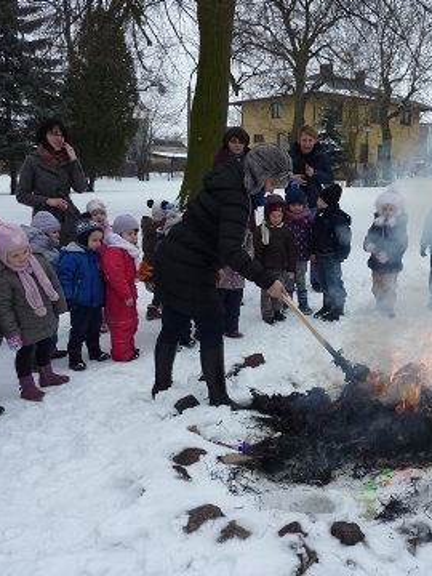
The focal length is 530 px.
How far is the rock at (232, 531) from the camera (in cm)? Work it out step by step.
Opposite edges: (217, 538), (251, 534)
Actual span ≈ 17.8 cm
Apparent span = √((251 − 217)² + (538 − 534)²) = 34 px
Depth = focal length × actual span / apparent span = 530 × 17.8 / 34 = 277.5 cm
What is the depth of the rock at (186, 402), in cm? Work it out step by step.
Opposite edges: (175, 408), (196, 398)
Actual span ≈ 19.3 cm
Apparent span = √((196 − 175)² + (408 − 398)²) = 23 px
Depth = focal length × actual span / apparent span = 530 × 19.3 / 23 = 444.7 cm
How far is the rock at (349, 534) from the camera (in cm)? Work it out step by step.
Opposite edges: (331, 534), (364, 534)
Actual span ≈ 17.6 cm
Apparent span = 364 − 331 = 33 px
Depth = focal length × actual span / apparent span = 530 × 17.6 / 33 = 282.7 cm
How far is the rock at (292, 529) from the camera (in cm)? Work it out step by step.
Opposite edges: (278, 534), (307, 534)
Actual span ≈ 15.7 cm
Apparent span = 307 − 278 = 29 px
Depth = focal length × actual span / apparent span = 530 × 15.7 / 29 = 286.9 cm
